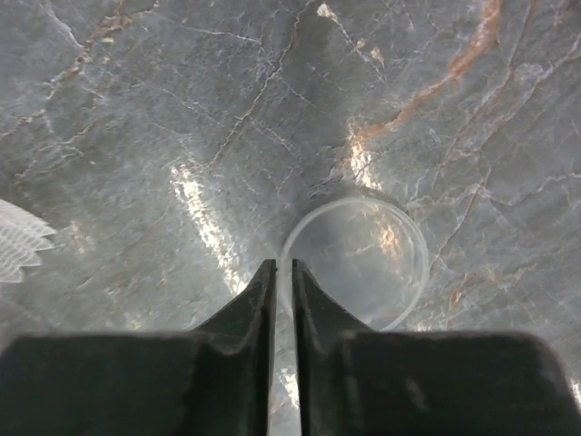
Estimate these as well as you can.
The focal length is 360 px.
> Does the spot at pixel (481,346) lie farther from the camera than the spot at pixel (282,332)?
No
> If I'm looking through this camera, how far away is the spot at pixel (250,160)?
The camera is 15.2 cm from the spot at pixel (250,160).
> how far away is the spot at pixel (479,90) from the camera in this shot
I'd estimate 13.8 cm.
